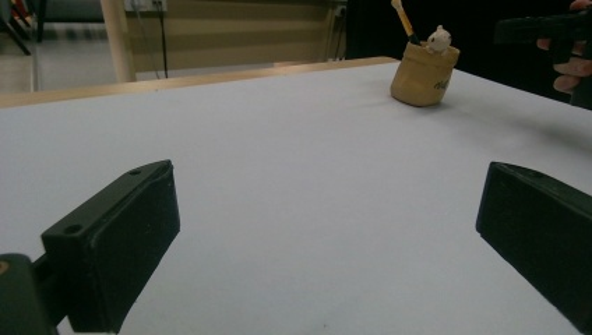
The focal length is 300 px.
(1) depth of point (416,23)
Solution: 124.5 cm
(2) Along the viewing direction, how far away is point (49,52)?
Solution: 256.9 cm
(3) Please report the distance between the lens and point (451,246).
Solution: 21.1 cm
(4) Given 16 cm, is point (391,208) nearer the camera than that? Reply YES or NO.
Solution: NO
